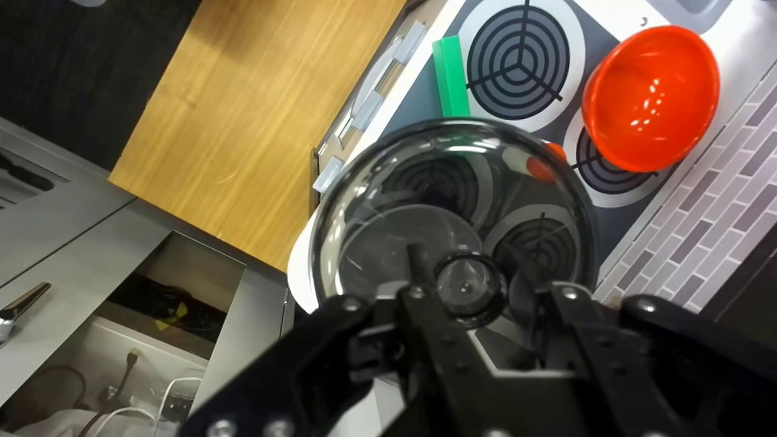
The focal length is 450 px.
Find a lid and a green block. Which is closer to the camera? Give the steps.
Lid: pixel (457, 204), depth ≈ 18.2 cm
Green block: pixel (446, 47), depth ≈ 34.2 cm
Comparison: 18.2 < 34.2
Answer: lid
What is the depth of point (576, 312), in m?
0.116
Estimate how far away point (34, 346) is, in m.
0.567
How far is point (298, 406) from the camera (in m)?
0.087
